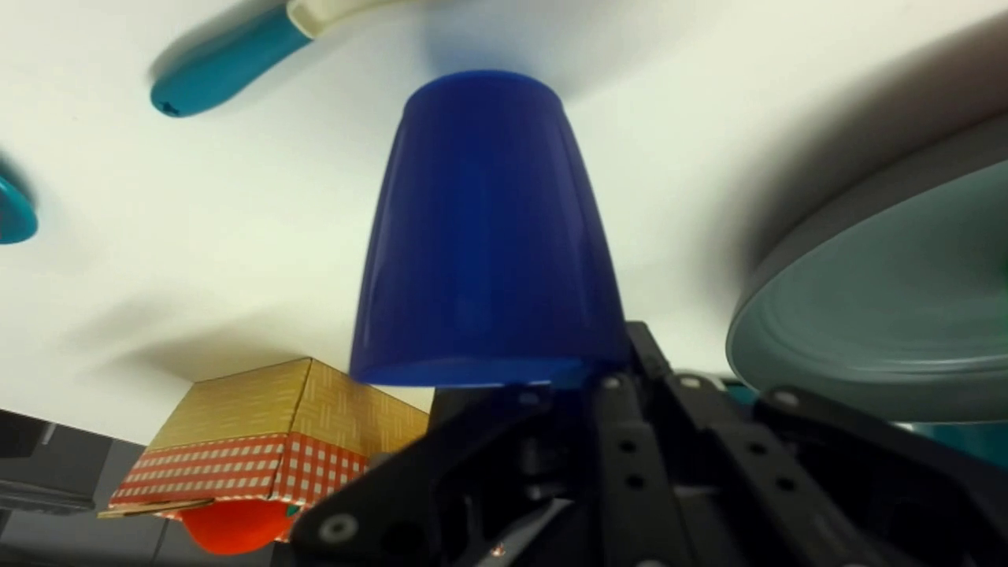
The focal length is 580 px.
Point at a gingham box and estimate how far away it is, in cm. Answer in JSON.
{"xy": [271, 435], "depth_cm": 37.2}
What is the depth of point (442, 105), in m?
0.162
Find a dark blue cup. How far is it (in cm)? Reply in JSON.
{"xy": [491, 309], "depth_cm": 12.9}
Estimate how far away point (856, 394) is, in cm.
35.1
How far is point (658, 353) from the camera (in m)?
0.145
